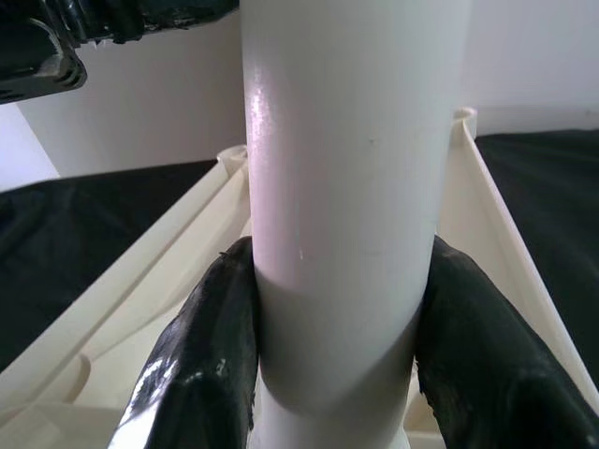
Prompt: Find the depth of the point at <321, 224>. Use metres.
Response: Approximately 0.064 metres.

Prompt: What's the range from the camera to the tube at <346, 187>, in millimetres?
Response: That's 62 millimetres.

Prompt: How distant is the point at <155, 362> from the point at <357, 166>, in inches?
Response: It comes to 1.8 inches.

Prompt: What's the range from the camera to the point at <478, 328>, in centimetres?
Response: That's 6.0 centimetres.

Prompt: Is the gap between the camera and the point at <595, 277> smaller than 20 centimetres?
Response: no

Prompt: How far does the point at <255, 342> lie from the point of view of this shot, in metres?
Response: Its depth is about 0.076 metres.

